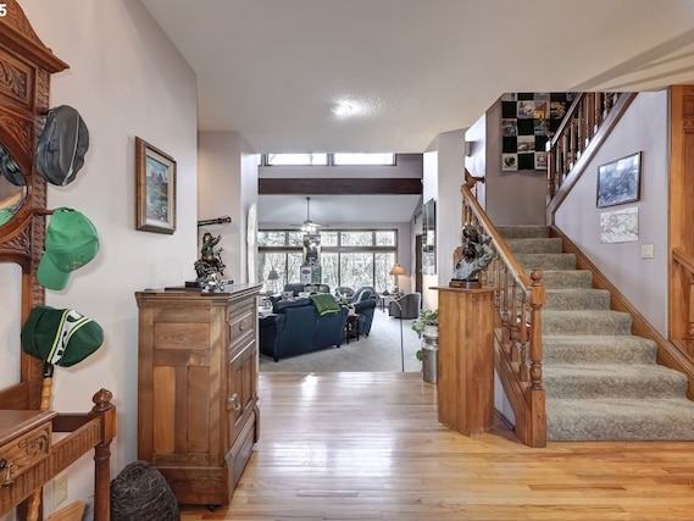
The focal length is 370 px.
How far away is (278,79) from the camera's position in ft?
9.50

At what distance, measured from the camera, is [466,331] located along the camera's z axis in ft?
9.18

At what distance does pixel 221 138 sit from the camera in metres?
4.04

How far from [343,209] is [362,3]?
29.4 ft

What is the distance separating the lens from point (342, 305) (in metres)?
6.98

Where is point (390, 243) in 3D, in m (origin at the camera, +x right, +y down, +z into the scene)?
(1.43, -0.56, 12.02)

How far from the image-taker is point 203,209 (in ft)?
13.2

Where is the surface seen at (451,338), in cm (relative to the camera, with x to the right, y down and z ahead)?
(83, 62, 291)

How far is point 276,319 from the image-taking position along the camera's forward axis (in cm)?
571

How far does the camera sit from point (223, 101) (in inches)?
129

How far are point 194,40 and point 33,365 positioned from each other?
2.09 m

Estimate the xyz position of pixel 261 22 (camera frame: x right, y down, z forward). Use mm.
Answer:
(-513, -1426, 2182)

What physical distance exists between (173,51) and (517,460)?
3546 mm

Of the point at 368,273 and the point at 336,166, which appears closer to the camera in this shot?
the point at 336,166

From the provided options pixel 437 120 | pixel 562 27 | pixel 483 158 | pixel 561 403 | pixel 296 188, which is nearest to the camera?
pixel 562 27

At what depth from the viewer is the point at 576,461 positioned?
2.44 meters

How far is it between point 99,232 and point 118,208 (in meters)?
0.20

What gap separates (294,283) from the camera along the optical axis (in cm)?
1087

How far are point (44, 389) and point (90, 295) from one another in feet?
1.65

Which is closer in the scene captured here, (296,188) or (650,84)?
(650,84)

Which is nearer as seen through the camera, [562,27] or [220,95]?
[562,27]

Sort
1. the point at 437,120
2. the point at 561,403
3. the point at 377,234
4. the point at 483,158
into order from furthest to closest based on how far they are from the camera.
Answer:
1. the point at 377,234
2. the point at 483,158
3. the point at 437,120
4. the point at 561,403

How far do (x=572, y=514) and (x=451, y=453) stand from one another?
0.76 meters
